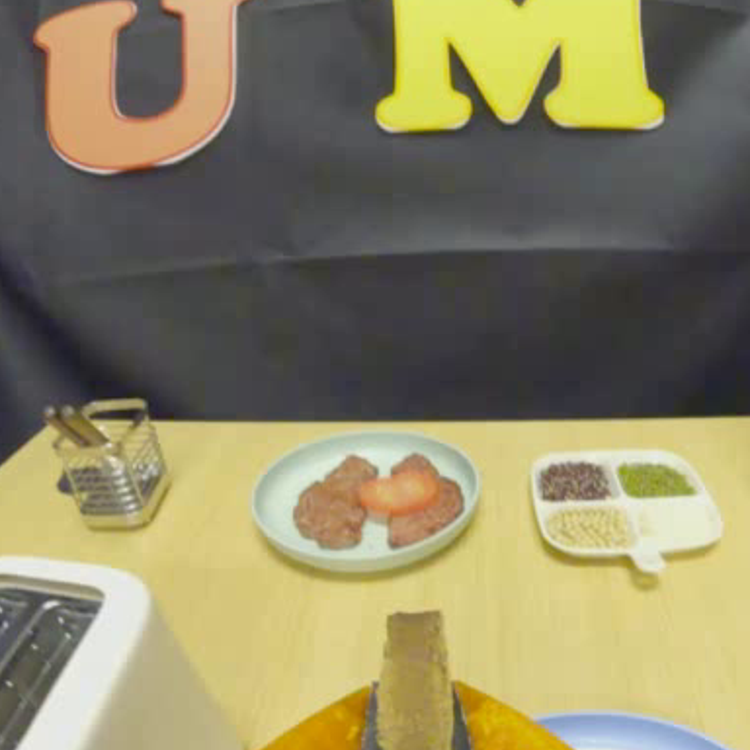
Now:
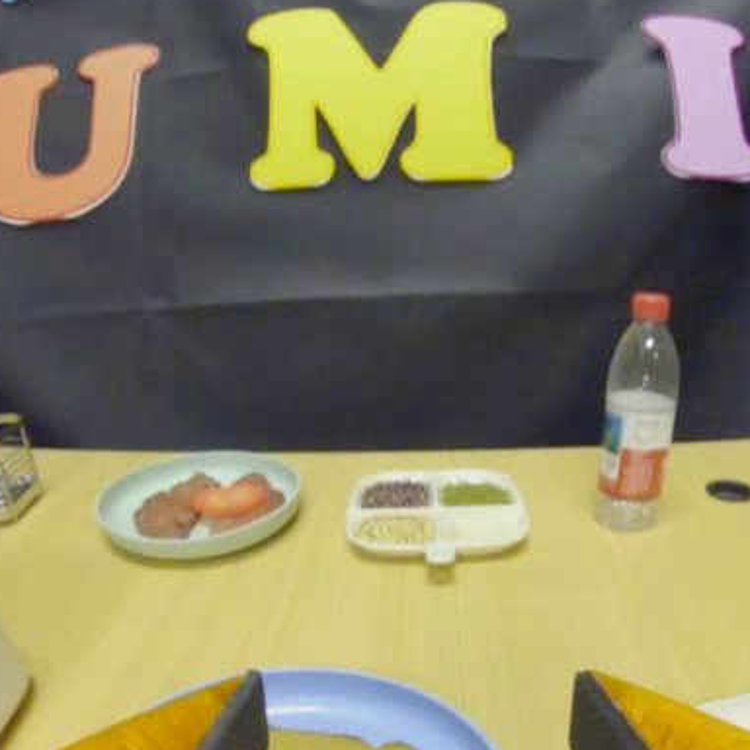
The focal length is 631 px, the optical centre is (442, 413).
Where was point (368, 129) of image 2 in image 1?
[508, 70]
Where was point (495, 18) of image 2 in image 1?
out of view
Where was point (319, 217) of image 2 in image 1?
[455, 163]
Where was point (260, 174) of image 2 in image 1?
[387, 115]
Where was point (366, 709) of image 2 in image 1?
[629, 747]
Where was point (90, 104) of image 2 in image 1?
[180, 40]
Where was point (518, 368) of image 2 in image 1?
[668, 327]
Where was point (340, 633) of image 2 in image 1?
[564, 650]
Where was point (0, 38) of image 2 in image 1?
out of view
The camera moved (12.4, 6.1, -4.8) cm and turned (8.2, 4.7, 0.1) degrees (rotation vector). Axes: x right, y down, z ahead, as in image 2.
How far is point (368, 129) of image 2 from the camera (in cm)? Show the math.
Match in image 1: (508, 70)
Lens distortion: too large to triangulate
Estimated depth ≈ 76.7 cm
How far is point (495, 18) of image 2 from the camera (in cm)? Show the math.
Match in image 1: out of view, so can't triangulate
Estimated depth ≈ 71.1 cm
